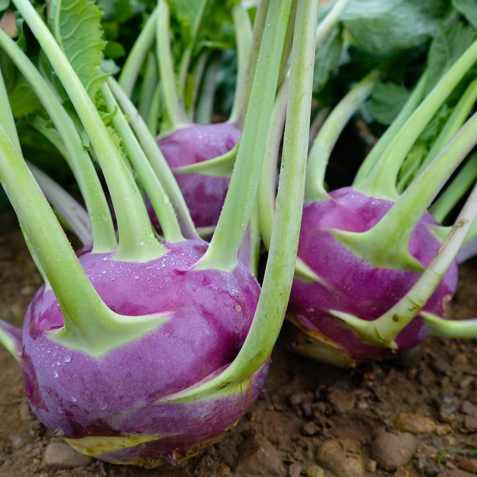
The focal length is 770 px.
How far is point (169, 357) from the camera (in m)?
0.260
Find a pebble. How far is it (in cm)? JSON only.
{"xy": [64, 457], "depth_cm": 29.7}
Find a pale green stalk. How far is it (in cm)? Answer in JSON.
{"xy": [155, 159], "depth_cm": 31.9}
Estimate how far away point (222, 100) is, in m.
0.482
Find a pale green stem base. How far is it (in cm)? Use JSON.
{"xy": [333, 135], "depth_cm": 36.0}
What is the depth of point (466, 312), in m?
0.381
